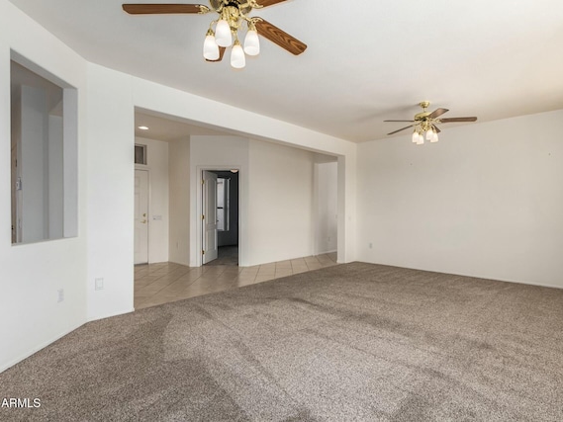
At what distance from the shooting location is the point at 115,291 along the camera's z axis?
129 inches

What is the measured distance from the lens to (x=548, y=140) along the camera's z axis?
4.44 meters

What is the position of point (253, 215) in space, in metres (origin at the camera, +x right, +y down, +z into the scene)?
(-0.58, 0.10, 6.22)

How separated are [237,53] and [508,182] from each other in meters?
4.99

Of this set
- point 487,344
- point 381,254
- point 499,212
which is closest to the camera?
point 487,344

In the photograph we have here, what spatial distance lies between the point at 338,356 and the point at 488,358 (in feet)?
3.92

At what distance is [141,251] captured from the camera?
641 centimetres

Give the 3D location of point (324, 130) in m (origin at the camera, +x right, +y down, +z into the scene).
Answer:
(0.82, -1.54, 5.65)

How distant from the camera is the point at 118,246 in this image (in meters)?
3.29

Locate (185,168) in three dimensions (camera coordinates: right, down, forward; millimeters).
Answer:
(-2017, -896, 6235)

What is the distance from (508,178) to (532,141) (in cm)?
64

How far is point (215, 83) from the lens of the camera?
11.6 feet

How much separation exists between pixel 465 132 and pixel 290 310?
447cm

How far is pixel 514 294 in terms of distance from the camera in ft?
13.4

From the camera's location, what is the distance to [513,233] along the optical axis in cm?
475

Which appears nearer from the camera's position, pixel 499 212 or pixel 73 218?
pixel 73 218

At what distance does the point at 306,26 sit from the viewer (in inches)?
95.0

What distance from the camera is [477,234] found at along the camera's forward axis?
5.12 metres

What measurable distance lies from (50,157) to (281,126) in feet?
10.8

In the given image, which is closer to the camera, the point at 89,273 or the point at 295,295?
the point at 89,273

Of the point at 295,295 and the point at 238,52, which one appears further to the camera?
the point at 295,295

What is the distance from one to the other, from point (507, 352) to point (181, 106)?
167 inches

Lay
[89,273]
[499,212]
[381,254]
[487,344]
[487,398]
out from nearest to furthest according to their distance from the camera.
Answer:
[487,398] → [487,344] → [89,273] → [499,212] → [381,254]
